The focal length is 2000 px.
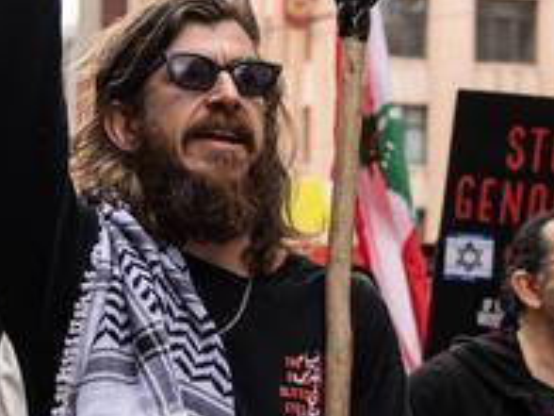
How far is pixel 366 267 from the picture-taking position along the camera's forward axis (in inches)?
300

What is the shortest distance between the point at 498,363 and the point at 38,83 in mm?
3215

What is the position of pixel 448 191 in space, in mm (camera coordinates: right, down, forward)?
(620, -63, 7359)

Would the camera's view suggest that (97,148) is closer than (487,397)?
Yes

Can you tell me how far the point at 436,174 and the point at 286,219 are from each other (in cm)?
4573

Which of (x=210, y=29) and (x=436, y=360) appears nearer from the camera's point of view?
(x=210, y=29)

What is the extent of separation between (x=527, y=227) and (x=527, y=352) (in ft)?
1.50

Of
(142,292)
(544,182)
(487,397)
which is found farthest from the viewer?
(544,182)

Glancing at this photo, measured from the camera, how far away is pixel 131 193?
3.20m

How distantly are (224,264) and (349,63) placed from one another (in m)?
0.38

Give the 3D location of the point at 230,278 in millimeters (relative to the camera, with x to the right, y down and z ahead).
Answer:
(-73, 110, 3133)

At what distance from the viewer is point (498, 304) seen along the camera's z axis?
716 centimetres

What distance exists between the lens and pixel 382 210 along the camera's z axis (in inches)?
271

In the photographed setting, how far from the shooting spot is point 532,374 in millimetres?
5682

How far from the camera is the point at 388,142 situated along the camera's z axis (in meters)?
7.47

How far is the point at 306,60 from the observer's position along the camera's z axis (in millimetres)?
50756

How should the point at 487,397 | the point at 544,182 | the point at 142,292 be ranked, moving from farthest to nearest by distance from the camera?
the point at 544,182
the point at 487,397
the point at 142,292

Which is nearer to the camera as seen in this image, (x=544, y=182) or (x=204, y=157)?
(x=204, y=157)

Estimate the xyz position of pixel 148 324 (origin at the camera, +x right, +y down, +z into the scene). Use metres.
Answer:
(-0.18, 0.17, 2.88)

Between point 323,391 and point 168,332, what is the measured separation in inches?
11.1

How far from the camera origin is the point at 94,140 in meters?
3.37

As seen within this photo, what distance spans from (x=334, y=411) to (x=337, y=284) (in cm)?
20

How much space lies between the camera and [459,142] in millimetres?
7563
